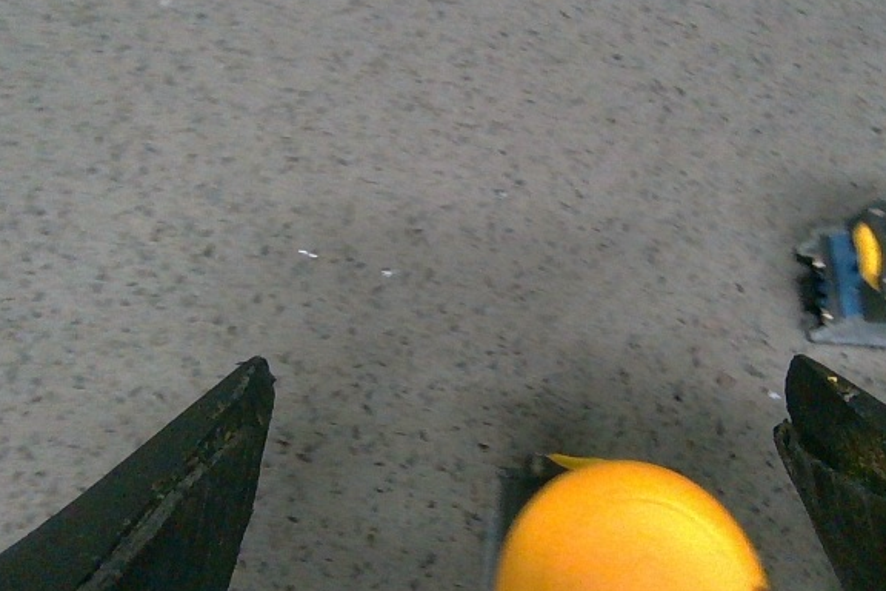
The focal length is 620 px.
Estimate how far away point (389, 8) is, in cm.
21.4
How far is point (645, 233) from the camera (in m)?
0.185
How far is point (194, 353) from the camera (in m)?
0.163
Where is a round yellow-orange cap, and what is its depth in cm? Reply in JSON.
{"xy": [616, 528], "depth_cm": 8.2}
